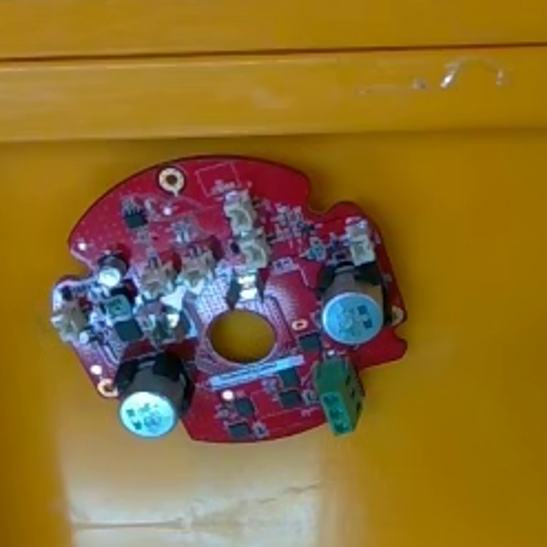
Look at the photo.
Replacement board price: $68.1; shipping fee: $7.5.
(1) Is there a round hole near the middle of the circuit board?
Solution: Yes, the circuit board has a round hole near its middle.
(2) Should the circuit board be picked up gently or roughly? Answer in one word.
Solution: Gently
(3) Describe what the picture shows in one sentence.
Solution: A red circuit board with two large cylindrical capacitors, several pale connectors and a green terminal block lies on a scuffed yellow surface.
(4) How wide is the board at (226, 308), for grasping purposes?
Solution: 96mm
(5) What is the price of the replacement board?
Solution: The replacement board costs $68.1.
